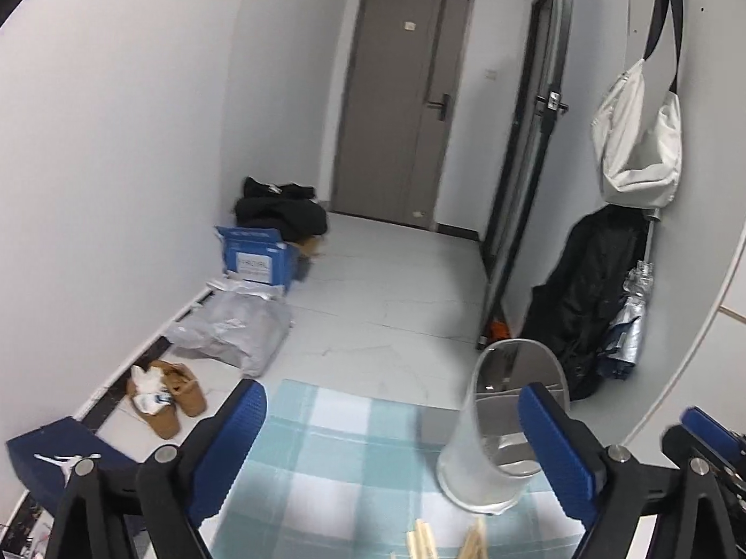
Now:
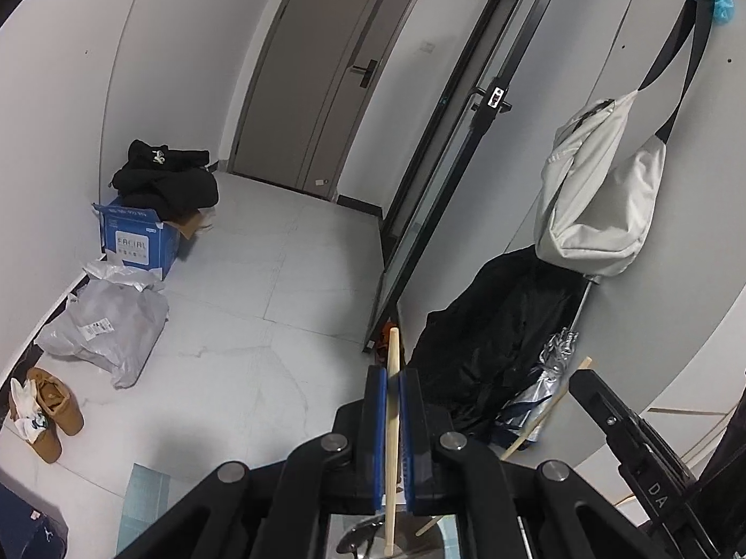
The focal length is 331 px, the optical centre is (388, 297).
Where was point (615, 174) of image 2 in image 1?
[647, 129]
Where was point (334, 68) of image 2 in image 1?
[412, 106]
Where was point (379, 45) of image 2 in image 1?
[447, 79]
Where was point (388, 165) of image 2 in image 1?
[478, 190]
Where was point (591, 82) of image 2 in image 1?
[621, 68]
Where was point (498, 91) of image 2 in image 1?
[554, 95]
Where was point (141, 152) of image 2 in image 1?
[255, 186]
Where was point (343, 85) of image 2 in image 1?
[424, 121]
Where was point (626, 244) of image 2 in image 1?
[665, 173]
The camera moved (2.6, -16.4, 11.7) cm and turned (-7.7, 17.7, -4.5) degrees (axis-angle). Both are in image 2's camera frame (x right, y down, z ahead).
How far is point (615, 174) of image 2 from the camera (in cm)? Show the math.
Match in image 1: (647, 129)
Lens distortion: too large to triangulate
Depth ≈ 40.6 cm
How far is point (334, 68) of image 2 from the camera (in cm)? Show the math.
Match in image 1: (412, 106)
Lens distortion: too large to triangulate
Depth ≈ 181.2 cm
